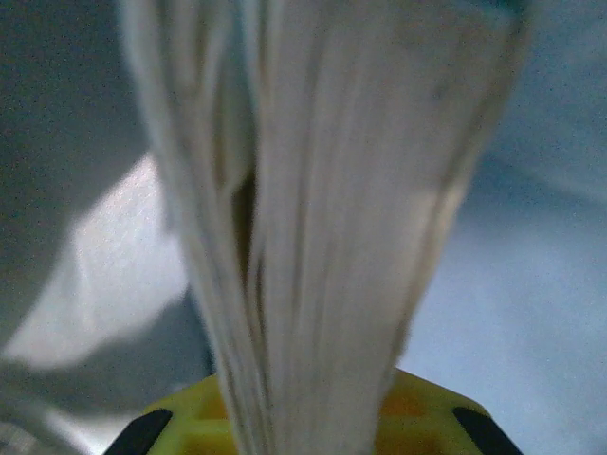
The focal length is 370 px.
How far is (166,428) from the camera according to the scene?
58 millimetres

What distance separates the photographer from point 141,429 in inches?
2.28

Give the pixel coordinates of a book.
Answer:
(322,190)

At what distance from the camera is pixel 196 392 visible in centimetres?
6.9

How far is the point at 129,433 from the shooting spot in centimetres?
5.7
